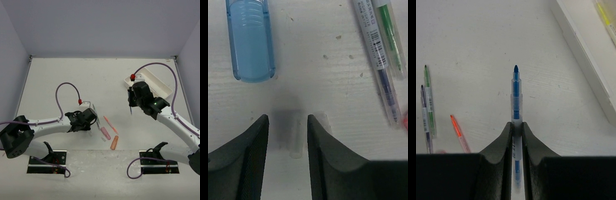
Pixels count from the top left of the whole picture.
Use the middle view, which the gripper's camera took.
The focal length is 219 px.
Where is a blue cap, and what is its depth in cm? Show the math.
Pixel: (249, 26)
Endpoints: (227, 22), (269, 17)
Apparent size = sqrt((269 - 227)^2 + (22 - 17)^2) = 42 px
Real size: about 2.5 cm
Distance from the camera = focal length * real size / apparent size = 219 * 2.5 / 42 = 13.0 cm
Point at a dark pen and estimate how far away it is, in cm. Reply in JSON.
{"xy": [373, 38], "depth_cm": 14.2}
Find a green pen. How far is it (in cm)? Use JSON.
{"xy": [388, 20], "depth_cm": 14.0}
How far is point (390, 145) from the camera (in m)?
0.17
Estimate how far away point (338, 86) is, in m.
0.16
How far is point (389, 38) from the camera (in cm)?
14.4
